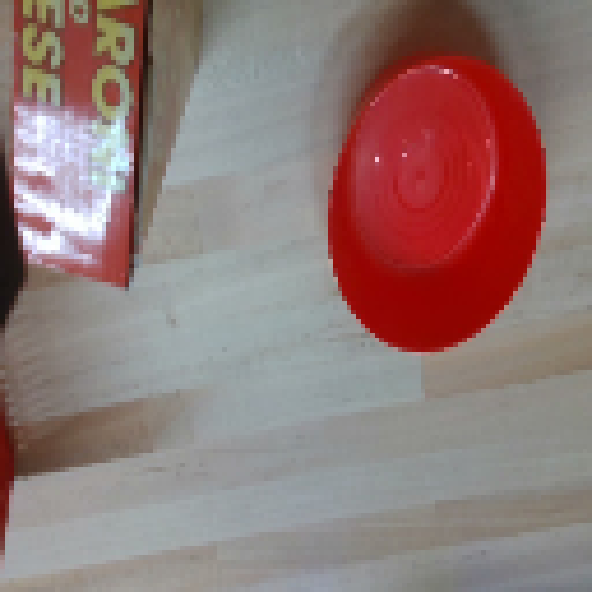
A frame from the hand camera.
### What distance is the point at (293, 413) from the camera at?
39.8 centimeters

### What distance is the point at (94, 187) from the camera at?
17.7 centimeters

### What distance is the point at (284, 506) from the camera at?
42.8 centimeters

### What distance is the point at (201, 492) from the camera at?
42.0 centimeters

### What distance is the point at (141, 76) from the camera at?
16.6 centimeters

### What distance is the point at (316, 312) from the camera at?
36.8 centimeters

